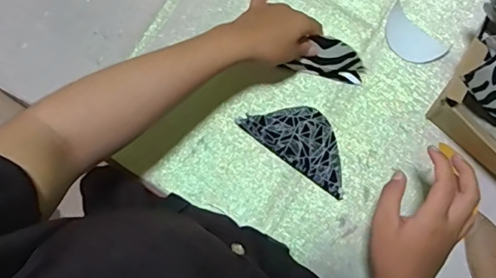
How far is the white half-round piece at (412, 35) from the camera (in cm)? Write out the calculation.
Opposite edges: (389, 11), (442, 58)
Physical span ≈ 9.2 cm
Apparent span = sqrt((442 - 389)^2 + (58 - 11)^2) = 71 px
Focal length ≈ 470 px
Distance = focal length * physical span / apparent span = 470 * 9.2 / 71 = 60.9 cm
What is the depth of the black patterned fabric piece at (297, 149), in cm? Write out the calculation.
Opposite edges: (238, 119), (342, 196)
Physical span ≈ 15.9 cm
Apparent span = sqrt((342 - 238)^2 + (196 - 119)^2) = 129 px
Distance = focal length * physical span / apparent span = 470 * 15.9 / 129 = 57.9 cm
